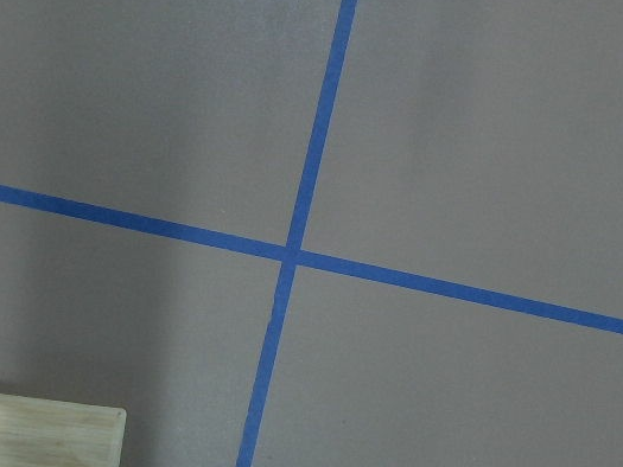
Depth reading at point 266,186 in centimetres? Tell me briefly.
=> It's roughly 35.7 cm from the lens.
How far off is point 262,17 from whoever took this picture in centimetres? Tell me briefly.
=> It's about 35.2 cm away.
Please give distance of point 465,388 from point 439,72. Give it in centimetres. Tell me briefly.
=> It comes to 21.6 cm.
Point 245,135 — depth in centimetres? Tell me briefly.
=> That's 35.4 cm.
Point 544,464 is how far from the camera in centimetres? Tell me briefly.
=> The camera is 38.8 cm from point 544,464.
